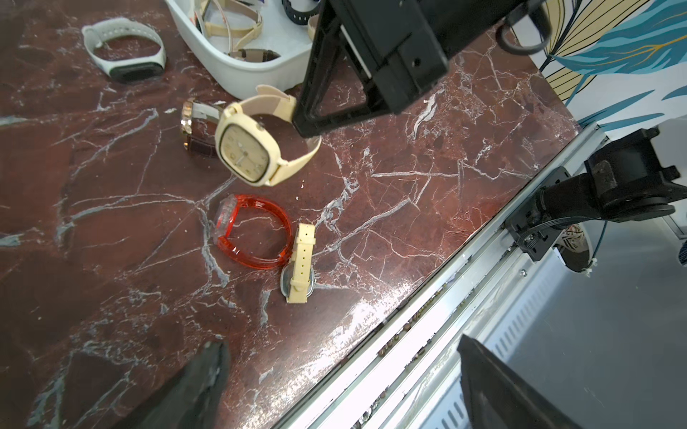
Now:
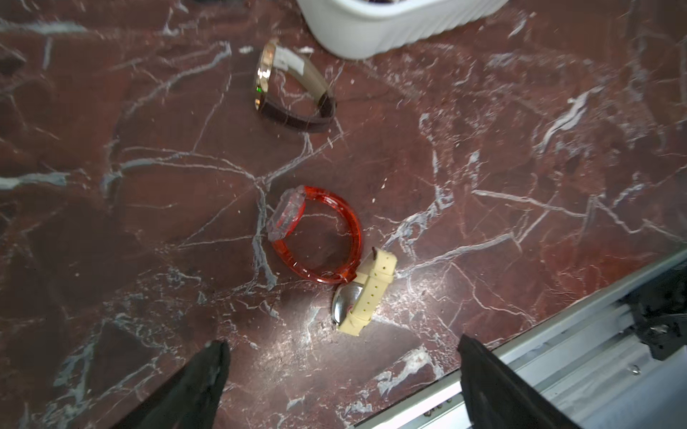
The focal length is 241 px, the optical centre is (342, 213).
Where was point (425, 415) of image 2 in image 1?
[379, 355]
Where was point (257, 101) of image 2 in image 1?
[185, 144]
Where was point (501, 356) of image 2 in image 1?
[426, 291]
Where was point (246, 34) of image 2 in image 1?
[168, 99]
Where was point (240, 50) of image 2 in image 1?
[166, 112]
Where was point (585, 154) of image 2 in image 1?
[445, 134]
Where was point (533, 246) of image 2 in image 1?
[427, 204]
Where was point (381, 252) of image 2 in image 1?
[302, 224]
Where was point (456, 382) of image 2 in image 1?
[397, 319]
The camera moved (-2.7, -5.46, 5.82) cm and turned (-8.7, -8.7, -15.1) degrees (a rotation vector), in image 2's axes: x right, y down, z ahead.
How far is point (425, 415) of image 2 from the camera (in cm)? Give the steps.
In image 1: (379, 355)
Lens distortion: small, but non-square pixels can throw off triangulation
Estimated depth ≈ 20.9 cm
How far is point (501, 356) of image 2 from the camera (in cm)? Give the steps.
In image 1: (426, 291)
Lens distortion: small, but non-square pixels can throw off triangulation
Estimated depth ≈ 23.0 cm
